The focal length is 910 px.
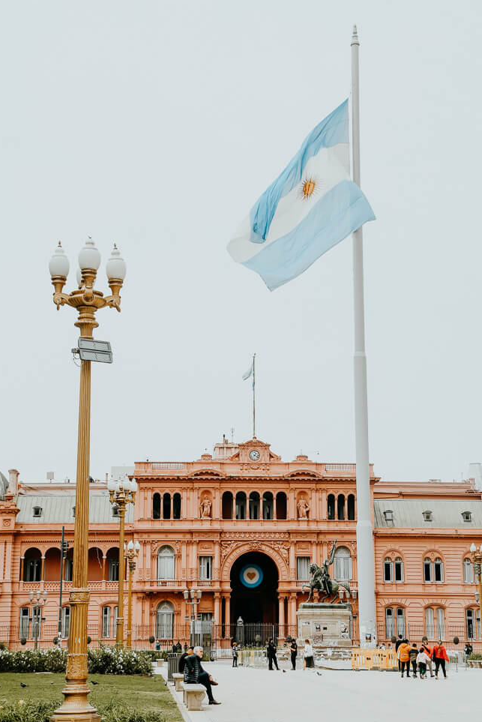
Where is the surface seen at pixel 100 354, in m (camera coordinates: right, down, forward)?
(-2.54, -0.12, 16.50)

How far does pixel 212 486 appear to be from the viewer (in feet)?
229

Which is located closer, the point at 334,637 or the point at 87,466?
the point at 87,466

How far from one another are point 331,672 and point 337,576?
36.4 m

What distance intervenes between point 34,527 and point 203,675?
51121 mm

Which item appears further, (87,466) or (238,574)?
(238,574)

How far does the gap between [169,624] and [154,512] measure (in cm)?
845

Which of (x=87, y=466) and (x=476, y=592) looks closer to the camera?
(x=87, y=466)

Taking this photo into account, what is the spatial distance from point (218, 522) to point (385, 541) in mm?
13077

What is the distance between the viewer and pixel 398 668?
108 ft

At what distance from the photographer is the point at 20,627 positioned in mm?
67916

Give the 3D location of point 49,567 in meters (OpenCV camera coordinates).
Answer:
(-15.04, 16.16, 71.36)

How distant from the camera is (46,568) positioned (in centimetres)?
7123

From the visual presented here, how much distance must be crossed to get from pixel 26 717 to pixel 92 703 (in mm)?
3554

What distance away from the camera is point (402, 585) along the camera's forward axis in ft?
228

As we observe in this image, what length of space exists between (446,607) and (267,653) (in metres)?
31.4

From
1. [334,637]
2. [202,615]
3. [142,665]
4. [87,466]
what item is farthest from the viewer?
[202,615]

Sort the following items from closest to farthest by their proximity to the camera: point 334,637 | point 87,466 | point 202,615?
point 87,466, point 334,637, point 202,615

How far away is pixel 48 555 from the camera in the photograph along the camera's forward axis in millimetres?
71356

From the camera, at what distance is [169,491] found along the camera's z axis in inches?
2748

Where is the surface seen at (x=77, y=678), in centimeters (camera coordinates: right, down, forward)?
(-271, 527, 1512)

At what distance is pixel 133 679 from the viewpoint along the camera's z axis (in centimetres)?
2963

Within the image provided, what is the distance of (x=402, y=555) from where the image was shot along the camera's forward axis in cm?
7007
